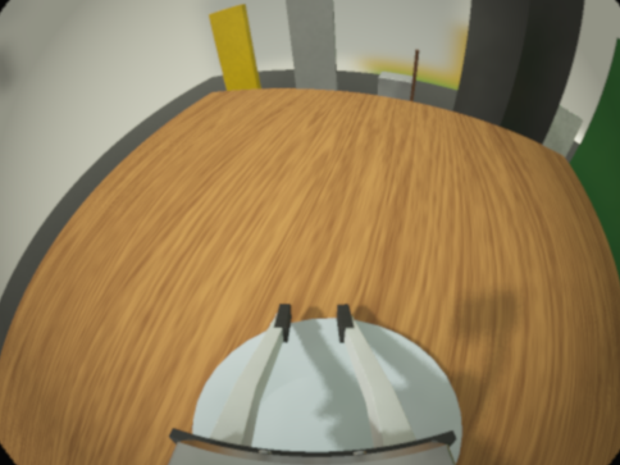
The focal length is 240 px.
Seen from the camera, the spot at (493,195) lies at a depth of 27.2 centimeters.
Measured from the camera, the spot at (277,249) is 25.1 centimeters away.
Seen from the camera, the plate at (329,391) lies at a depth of 15.8 centimeters.
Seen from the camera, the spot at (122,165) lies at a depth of 43.0 centimeters.
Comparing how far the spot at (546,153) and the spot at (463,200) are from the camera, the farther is the spot at (546,153).
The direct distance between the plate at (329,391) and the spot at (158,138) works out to 62.8 centimeters.
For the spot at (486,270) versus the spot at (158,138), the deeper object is the spot at (158,138).
